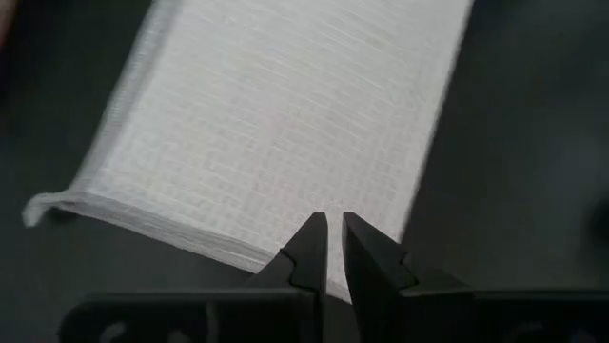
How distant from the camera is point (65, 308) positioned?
0.602 feet

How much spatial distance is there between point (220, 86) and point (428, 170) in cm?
15.1

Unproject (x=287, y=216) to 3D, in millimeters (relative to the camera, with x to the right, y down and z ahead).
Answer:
(-12, 27, 200)

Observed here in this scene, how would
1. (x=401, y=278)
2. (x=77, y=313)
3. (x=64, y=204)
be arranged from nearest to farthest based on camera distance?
(x=77, y=313), (x=401, y=278), (x=64, y=204)

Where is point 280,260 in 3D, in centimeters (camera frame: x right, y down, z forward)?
(-0.6, 2.0, 7.0)

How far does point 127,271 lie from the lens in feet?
0.62

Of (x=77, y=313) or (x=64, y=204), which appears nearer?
(x=77, y=313)

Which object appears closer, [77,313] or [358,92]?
[77,313]

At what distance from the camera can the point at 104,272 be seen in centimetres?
18.8

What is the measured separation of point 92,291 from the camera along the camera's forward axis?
18.6 cm

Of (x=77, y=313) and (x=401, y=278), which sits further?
(x=401, y=278)

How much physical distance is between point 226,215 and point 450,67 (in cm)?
18.7

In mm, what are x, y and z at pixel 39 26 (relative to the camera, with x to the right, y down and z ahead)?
(-173, -96, 197)

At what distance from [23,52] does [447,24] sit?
28.7 centimetres

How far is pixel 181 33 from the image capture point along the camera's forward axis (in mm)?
204

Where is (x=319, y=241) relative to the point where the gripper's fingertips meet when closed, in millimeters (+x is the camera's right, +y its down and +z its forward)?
(-7, -1, -29)

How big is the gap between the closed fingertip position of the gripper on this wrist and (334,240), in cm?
9.3

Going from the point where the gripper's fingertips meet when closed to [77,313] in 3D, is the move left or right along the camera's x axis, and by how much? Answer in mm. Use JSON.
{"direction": "left", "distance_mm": 37}

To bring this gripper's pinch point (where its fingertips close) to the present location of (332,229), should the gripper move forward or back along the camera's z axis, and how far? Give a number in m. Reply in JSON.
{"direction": "forward", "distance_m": 0.091}

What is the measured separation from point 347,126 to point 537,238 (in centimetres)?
15.5

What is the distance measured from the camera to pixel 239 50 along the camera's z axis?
206 millimetres

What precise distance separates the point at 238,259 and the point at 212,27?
0.15 meters

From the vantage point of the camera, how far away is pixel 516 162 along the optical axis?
21.8 cm

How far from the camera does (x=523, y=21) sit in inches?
9.06

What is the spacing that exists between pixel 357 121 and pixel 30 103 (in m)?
0.21

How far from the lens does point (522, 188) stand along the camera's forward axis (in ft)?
0.71

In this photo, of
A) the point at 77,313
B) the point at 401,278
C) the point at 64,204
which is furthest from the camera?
the point at 64,204
